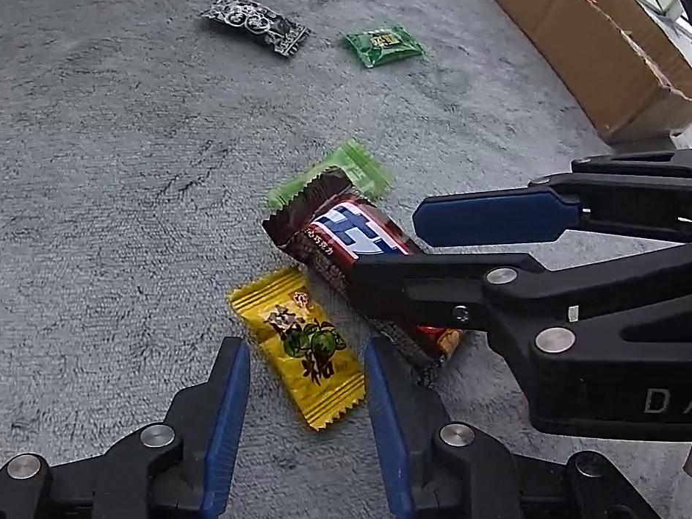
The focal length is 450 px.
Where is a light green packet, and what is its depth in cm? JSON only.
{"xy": [362, 167], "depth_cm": 17.9}
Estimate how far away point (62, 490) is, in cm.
6.5
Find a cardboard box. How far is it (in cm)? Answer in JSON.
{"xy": [636, 88], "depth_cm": 22.7}
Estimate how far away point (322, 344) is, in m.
0.133
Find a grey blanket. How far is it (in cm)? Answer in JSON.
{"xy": [4, 171], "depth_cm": 13.8}
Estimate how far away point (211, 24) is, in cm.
20.3
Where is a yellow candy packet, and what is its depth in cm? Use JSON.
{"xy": [317, 367], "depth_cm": 13.1}
